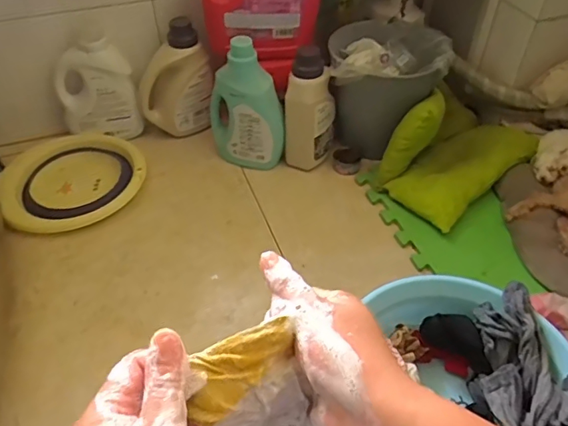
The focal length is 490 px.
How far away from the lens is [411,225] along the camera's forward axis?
101.5 centimetres

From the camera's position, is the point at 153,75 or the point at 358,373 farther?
the point at 153,75

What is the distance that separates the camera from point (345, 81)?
102.2 centimetres

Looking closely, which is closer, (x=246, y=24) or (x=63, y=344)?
(x=63, y=344)

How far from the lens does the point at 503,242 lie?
0.99 m

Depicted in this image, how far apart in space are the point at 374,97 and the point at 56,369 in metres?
0.88

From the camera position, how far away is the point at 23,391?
744 millimetres

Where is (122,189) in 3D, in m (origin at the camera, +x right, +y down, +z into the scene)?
(-0.364, -0.053, 1.100)

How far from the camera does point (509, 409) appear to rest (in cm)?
67.9

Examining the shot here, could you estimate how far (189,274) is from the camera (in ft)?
3.10

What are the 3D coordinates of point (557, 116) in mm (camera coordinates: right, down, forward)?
(633, -223, 1134)

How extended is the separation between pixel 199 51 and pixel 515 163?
77.4 centimetres

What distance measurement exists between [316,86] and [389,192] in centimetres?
27.7

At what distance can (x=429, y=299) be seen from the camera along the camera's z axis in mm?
799

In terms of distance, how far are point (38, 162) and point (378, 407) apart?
3.470 feet

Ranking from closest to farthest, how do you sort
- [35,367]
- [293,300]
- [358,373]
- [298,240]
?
[358,373], [293,300], [35,367], [298,240]

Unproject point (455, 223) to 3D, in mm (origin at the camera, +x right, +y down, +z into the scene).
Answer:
(345, 21, 983)

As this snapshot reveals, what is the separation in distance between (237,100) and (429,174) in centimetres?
45.4

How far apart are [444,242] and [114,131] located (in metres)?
0.81

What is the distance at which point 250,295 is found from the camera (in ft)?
2.98

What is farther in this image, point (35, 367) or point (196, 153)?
point (196, 153)

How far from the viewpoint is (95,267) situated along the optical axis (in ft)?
3.11

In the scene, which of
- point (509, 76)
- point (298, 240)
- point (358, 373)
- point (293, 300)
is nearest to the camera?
point (358, 373)
